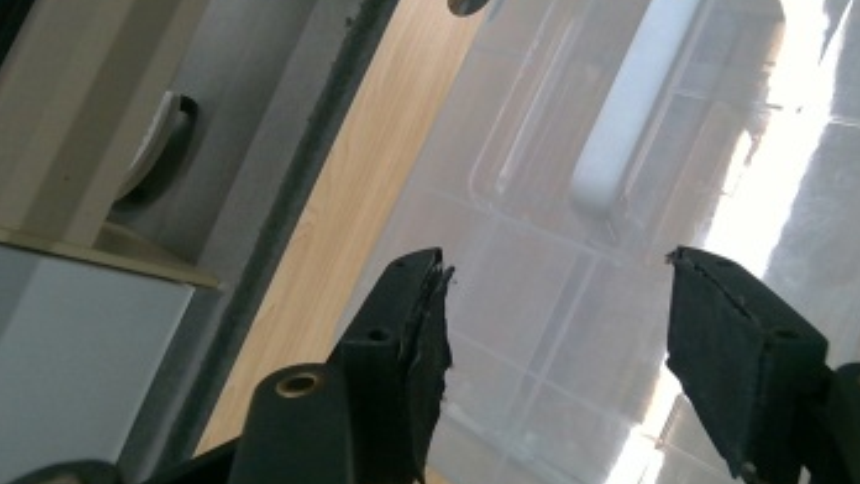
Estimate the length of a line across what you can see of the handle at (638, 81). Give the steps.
Physical size ≈ 1.1 cm
Edge pixels: (619, 73), (660, 90)
Size in pixels = √((660 − 619)² + (90 − 73)²) = 44 px
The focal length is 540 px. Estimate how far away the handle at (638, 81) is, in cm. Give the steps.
Distance from the camera = focal length × physical size ÷ size in pixels = 540 × 1.1 ÷ 44 = 13.5 cm
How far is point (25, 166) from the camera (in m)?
1.079
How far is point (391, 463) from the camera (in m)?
0.078
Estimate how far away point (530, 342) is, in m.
0.288
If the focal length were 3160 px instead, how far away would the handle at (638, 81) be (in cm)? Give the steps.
Distance from the camera = focal length × physical size ÷ size in pixels = 3160 × 1.1 ÷ 44 = 79.0 cm
